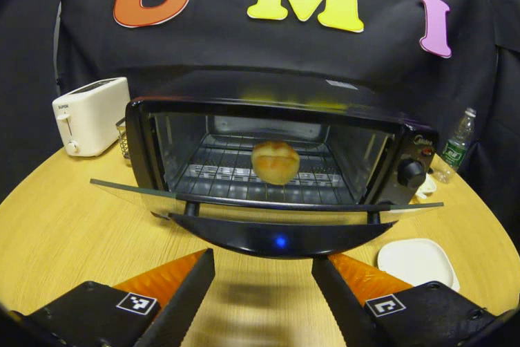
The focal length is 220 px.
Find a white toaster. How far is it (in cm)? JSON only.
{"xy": [90, 115], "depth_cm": 32.7}
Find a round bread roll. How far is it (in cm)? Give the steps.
Pixel: (275, 162)
Edge pixels: (252, 162), (299, 164)
Apparent size = sqrt((299 - 252)**2 + (164 - 162)**2) = 47 px
Real size ~ 5.9 cm
Depth = focal length * real size / apparent size = 220 * 5.9 / 47 = 27.6 cm
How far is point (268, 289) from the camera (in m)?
0.198
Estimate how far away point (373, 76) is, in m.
0.530
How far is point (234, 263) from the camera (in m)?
0.228
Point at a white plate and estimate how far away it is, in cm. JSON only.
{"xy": [416, 262], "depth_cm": 21.5}
